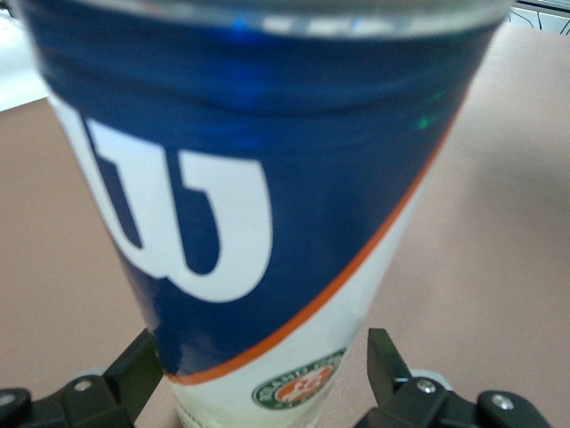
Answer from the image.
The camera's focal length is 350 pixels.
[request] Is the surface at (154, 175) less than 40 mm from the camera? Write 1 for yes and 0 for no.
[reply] 0
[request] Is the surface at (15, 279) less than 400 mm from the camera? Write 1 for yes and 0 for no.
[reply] 1
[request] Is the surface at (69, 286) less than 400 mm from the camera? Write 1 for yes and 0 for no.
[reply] 1
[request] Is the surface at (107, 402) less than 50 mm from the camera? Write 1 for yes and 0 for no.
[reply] 0
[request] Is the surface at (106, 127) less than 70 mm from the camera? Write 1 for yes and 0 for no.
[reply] 0
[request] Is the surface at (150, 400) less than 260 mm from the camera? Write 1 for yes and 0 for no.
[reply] 1
